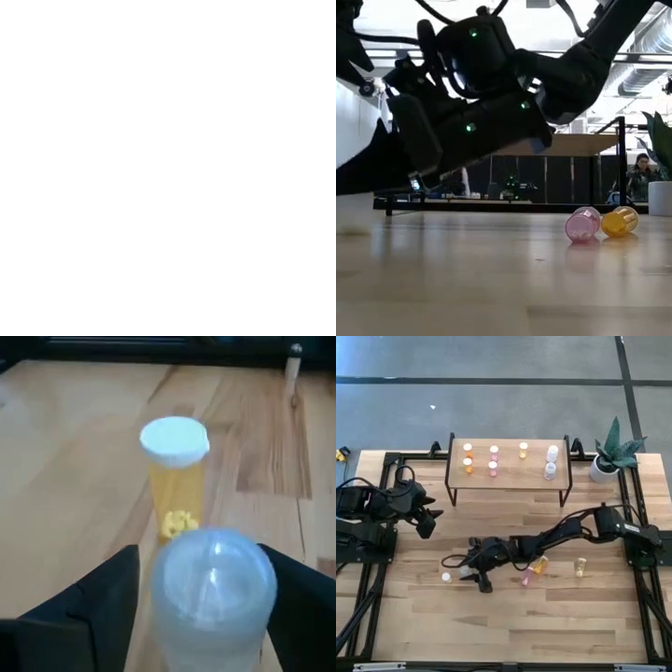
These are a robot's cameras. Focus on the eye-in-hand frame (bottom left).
Relative to the gripper, where exactly is the yellow bottle seen at (174, 476): left/right, above/below, ahead/behind? left 9 millimetres, then up 24 millimetres, then forward 20 millimetres
